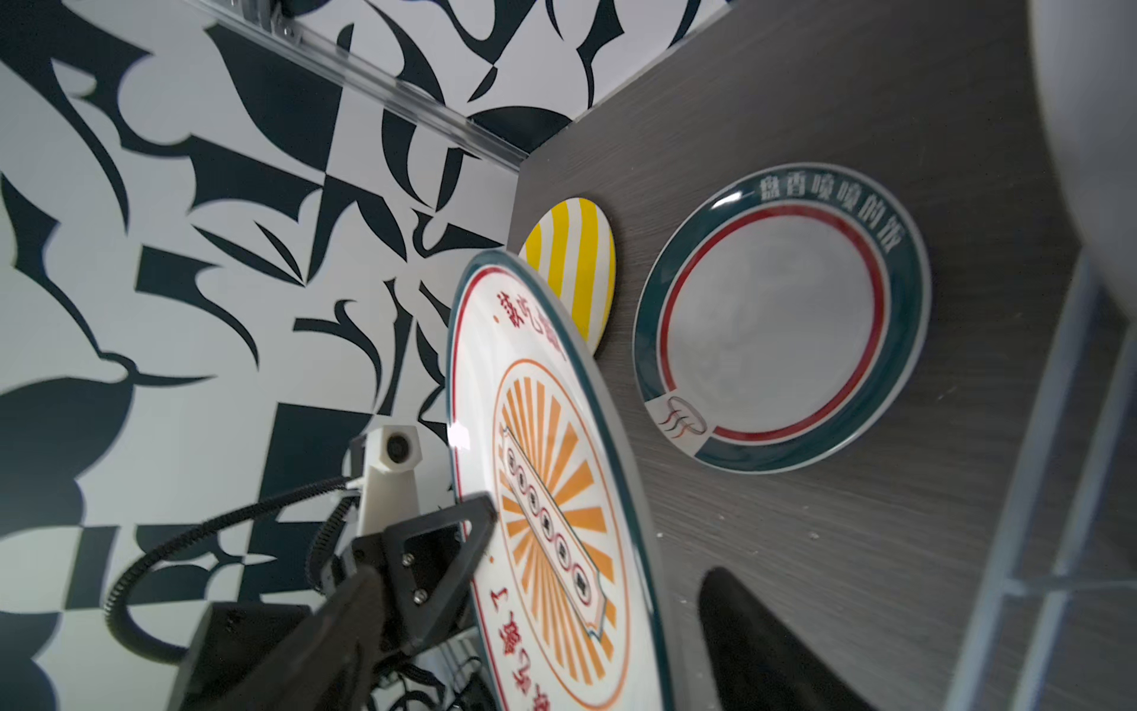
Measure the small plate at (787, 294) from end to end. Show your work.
Actual span ≈ 19.8 cm
Endpoints: (684, 221), (879, 416)
Span in the image = √((879 − 684)² + (416 − 221)²) = 276 px
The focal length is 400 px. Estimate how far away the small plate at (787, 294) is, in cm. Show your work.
Depth = focal length × actual span ÷ span in the image = 400 × 19.8 ÷ 276 = 28.7 cm
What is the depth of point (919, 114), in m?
0.236
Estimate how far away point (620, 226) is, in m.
0.458
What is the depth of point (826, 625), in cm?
23.2
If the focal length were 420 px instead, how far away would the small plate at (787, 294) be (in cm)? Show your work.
Depth = focal length × actual span ÷ span in the image = 420 × 19.8 ÷ 276 = 30.1 cm
